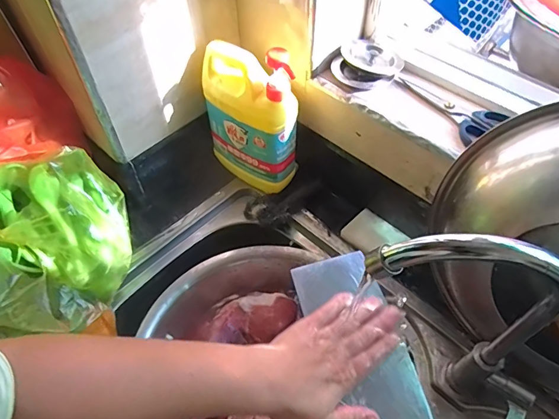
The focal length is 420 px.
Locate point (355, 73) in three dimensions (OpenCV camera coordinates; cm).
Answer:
(10.6, -18.9, 58.9)

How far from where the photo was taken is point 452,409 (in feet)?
1.745

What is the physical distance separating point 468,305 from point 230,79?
0.427m

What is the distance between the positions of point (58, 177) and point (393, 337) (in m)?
0.442

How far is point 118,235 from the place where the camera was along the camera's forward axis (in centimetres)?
55.5

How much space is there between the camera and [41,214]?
492 millimetres

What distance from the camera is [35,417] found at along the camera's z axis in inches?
11.25

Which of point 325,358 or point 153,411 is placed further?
point 325,358

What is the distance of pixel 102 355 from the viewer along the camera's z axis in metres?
0.302

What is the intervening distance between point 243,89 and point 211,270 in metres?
0.276

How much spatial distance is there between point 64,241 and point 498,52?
0.796m

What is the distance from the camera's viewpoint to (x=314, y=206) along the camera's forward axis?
92.1cm

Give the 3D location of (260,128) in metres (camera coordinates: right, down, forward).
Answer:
(-0.027, -0.114, 0.590)

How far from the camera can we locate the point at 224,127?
64.6 centimetres

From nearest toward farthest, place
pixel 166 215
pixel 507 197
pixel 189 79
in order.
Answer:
pixel 507 197, pixel 189 79, pixel 166 215

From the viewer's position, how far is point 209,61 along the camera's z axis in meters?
0.602

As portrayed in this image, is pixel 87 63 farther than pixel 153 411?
Yes

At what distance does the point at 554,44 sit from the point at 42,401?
0.681 meters

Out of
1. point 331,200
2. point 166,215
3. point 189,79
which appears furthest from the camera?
point 331,200

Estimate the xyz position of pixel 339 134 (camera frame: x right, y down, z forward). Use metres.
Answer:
(0.088, -0.109, 0.616)

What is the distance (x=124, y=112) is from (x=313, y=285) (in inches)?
13.77

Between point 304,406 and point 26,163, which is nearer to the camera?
point 304,406

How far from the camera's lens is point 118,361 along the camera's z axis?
306 millimetres
